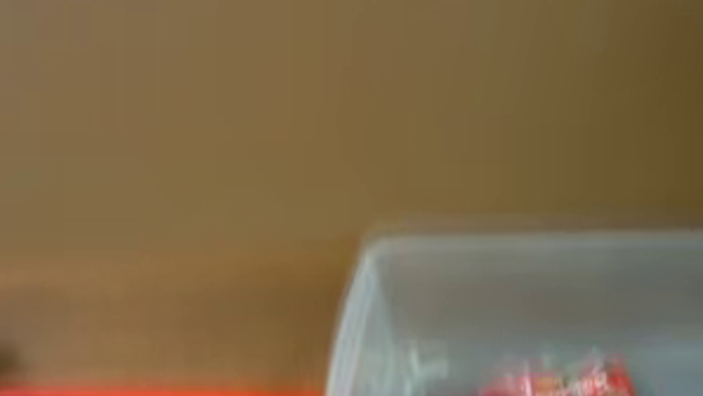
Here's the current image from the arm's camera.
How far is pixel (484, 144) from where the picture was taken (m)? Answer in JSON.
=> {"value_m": 0.633}
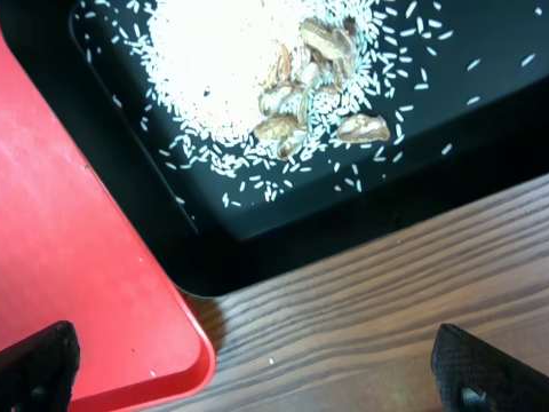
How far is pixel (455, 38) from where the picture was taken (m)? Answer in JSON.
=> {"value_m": 0.184}
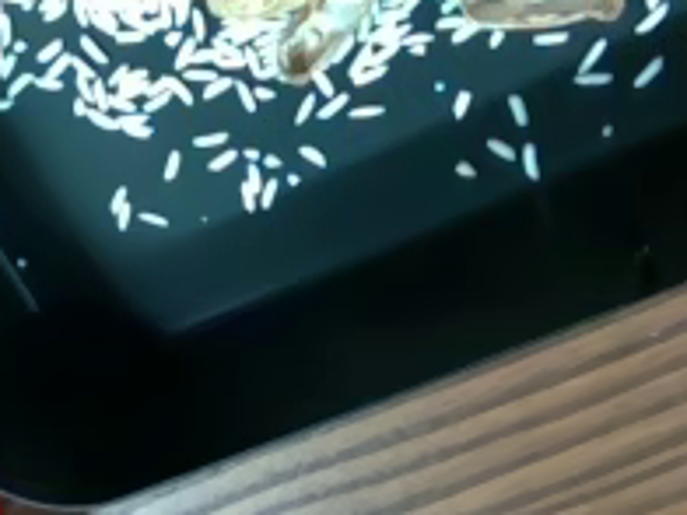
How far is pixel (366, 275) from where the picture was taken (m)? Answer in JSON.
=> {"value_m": 0.229}
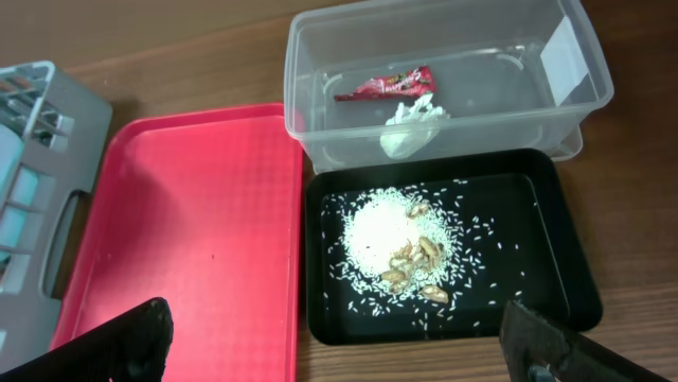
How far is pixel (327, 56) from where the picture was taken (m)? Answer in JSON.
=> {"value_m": 0.473}
